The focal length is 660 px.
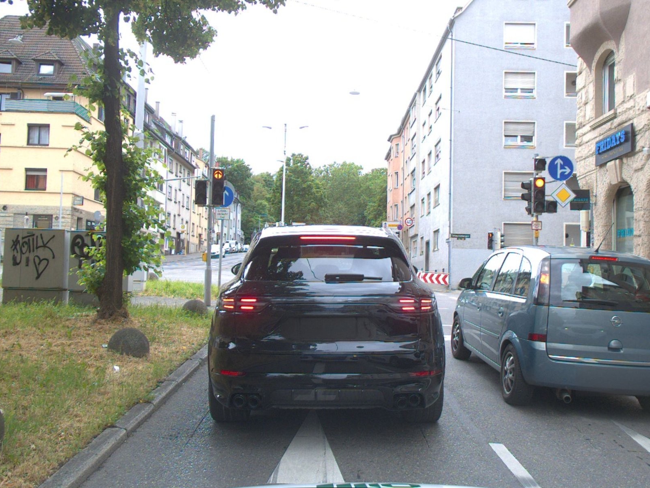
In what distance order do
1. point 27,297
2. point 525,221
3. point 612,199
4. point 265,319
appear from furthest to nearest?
point 525,221 → point 612,199 → point 27,297 → point 265,319

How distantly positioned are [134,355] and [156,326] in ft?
6.85

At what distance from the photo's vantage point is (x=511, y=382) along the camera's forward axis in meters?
6.68

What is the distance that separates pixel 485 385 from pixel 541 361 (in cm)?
139

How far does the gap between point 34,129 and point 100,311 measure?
41.8m

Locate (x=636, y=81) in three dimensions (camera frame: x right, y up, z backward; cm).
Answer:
(703, 348, -1469)

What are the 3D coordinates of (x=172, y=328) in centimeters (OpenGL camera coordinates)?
(-236, -125, -1020)

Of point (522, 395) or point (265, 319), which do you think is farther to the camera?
point (522, 395)

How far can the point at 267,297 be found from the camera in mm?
4977

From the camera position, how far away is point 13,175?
152ft

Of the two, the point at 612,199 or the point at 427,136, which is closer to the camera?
the point at 612,199

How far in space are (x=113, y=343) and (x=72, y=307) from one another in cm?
245

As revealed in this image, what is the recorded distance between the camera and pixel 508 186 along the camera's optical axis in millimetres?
36207

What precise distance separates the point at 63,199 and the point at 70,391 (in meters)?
43.8

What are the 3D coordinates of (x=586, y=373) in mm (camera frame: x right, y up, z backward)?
(2442, -1146, -6086)

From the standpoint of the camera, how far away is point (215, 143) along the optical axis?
51.3 ft

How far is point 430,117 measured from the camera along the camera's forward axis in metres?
46.0

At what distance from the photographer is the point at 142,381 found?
6584mm

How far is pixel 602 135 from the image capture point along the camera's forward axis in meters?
16.5

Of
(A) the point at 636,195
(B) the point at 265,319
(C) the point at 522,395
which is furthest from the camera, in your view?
(A) the point at 636,195

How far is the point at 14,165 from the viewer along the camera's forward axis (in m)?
46.5

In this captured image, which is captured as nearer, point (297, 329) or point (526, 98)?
point (297, 329)

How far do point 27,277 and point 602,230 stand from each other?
13.2 metres
